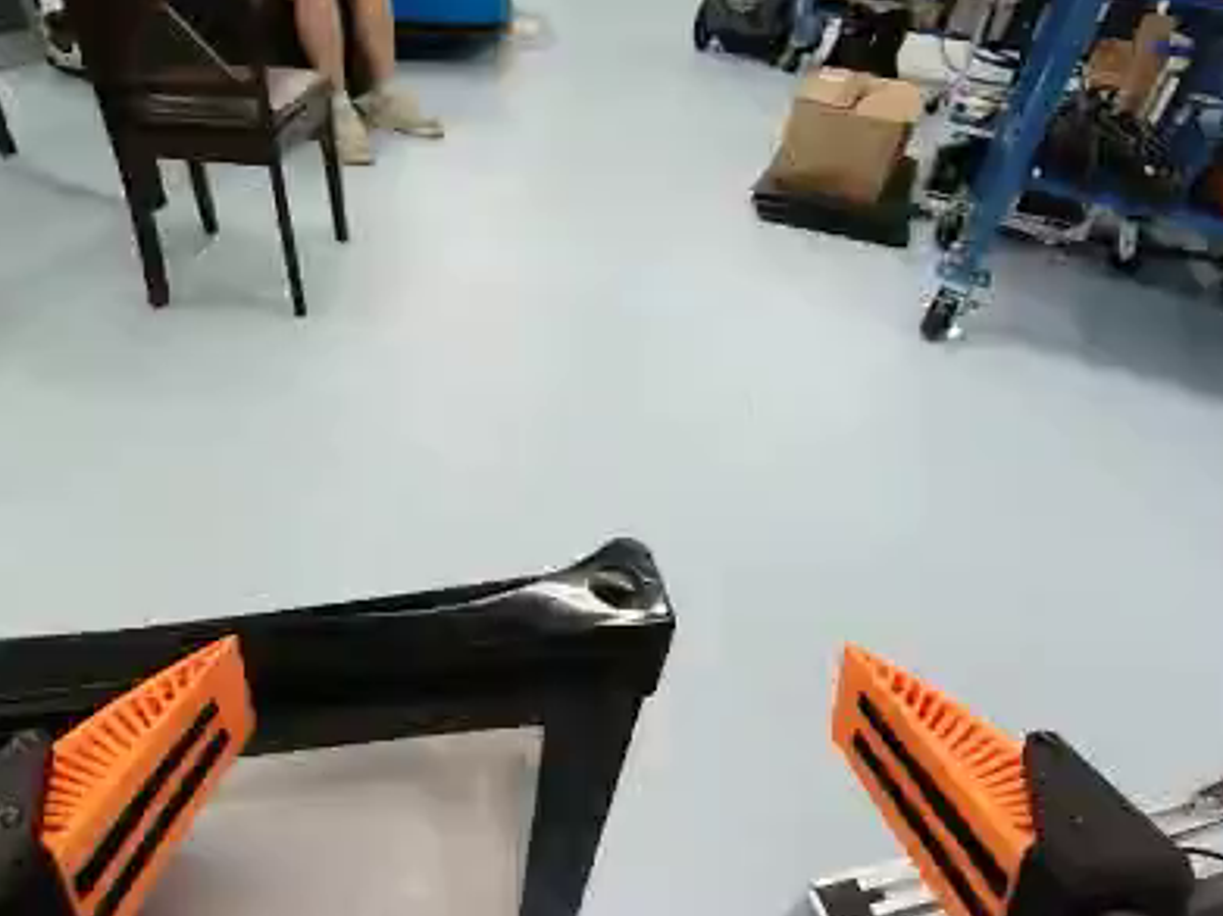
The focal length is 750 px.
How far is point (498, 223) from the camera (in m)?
2.297
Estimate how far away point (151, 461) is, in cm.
138.2
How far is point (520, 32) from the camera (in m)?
4.221
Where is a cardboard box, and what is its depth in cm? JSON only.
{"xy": [849, 123], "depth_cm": 235.9}
